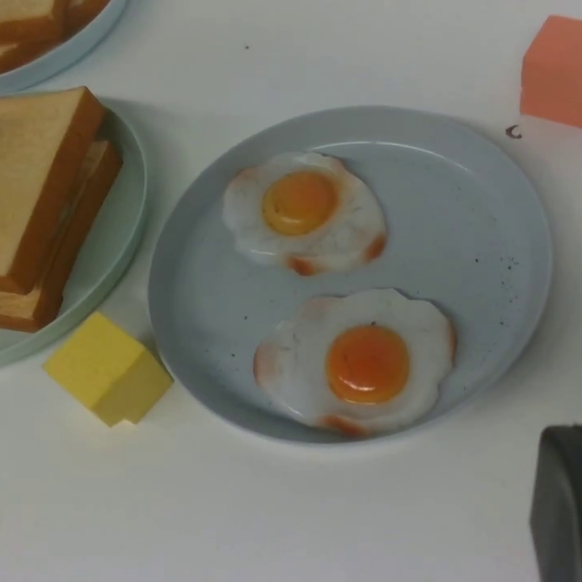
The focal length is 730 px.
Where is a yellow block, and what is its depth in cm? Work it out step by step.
Pixel: (103, 366)
Opposite edges: (70, 337), (150, 408)
Apparent size = √((150 − 70)² + (408 − 337)²) = 107 px
Real size ≈ 4.8 cm
Distance = focal length × real size ÷ apparent size = 730 × 4.8 ÷ 107 = 32.7 cm
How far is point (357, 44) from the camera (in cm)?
43.7
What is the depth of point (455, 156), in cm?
36.8
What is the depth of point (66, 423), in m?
0.346
